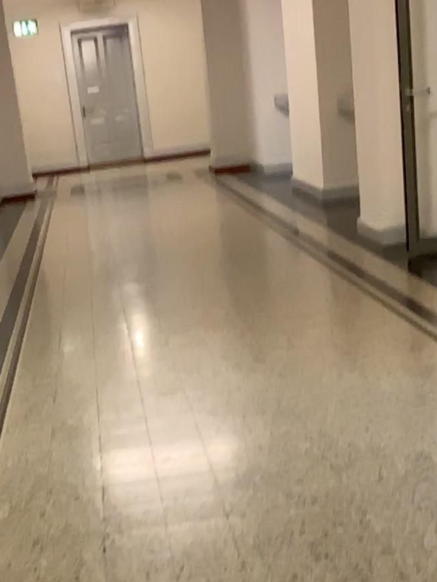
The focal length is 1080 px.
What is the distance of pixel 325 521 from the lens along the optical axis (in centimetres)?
330

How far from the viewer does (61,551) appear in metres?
3.26

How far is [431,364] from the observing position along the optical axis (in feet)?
15.7

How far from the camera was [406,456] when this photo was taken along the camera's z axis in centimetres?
378

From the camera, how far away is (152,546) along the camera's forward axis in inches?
127
